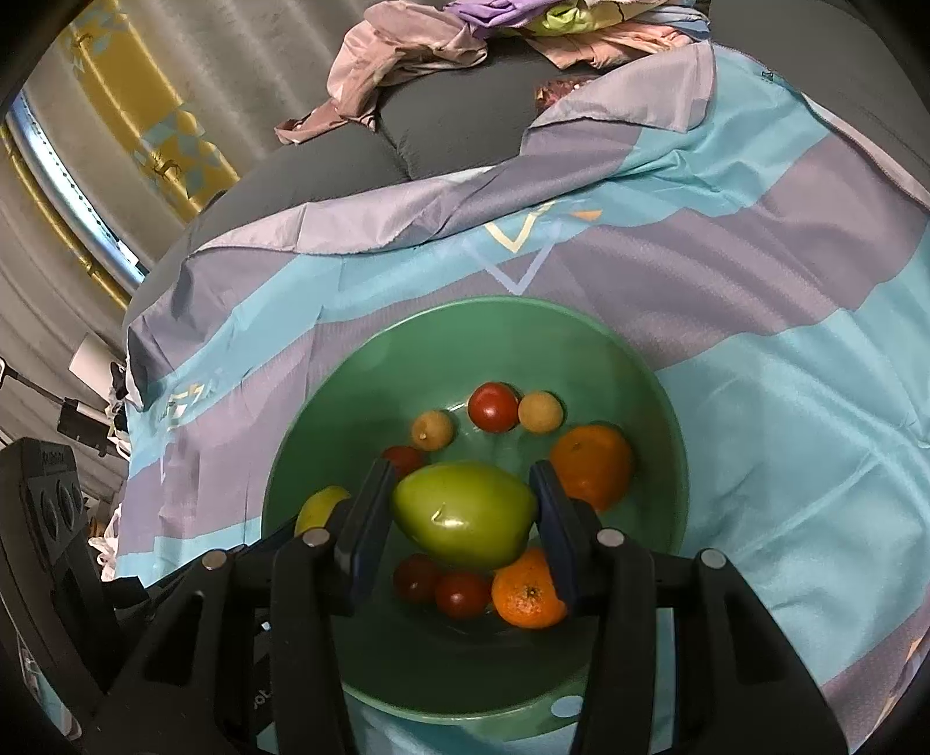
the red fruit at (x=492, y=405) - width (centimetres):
3.1
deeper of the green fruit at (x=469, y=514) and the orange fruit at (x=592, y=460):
orange fruit
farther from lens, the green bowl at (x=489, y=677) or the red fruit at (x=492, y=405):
red fruit
